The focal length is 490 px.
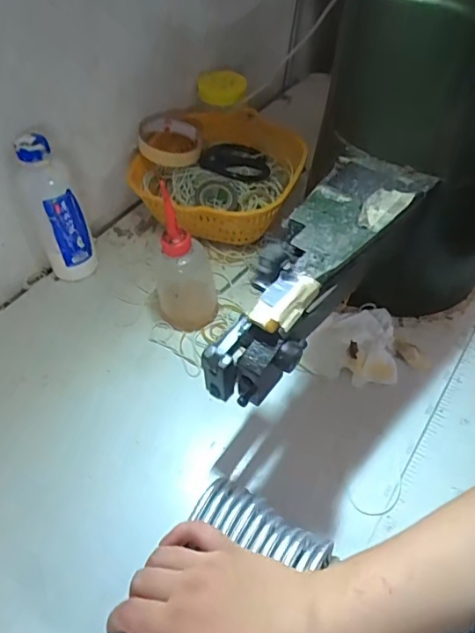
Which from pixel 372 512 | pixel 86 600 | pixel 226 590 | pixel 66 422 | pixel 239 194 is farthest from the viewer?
pixel 239 194

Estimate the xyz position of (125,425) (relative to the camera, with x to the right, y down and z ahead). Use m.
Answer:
(-0.112, 0.110, 0.489)

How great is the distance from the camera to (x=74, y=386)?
0.51 meters

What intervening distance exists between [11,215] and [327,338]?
1.204ft

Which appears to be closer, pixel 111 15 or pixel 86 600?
pixel 86 600

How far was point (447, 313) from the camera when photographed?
1.863ft

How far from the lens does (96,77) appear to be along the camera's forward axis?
0.55m

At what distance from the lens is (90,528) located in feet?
1.40

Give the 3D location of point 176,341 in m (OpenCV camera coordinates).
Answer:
(-0.068, 0.028, 0.541)

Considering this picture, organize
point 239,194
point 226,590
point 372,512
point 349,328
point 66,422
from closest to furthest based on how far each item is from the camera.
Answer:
point 226,590 → point 372,512 → point 66,422 → point 349,328 → point 239,194

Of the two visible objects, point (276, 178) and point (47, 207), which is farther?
point (276, 178)

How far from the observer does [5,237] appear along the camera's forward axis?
20.83 inches

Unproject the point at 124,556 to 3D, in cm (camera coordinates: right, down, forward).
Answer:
(-9.5, 20.2, 41.0)

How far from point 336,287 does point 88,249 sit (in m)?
0.33

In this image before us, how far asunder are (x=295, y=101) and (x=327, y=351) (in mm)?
528

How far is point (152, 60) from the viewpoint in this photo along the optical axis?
1.969ft

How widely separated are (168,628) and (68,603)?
0.437ft

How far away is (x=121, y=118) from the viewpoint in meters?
0.59

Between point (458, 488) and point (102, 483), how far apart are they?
1.074 feet

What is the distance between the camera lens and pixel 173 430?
0.49 m

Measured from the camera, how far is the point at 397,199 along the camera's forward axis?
0.41 m

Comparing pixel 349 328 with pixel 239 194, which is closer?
pixel 349 328

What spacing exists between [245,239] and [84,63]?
0.26 meters
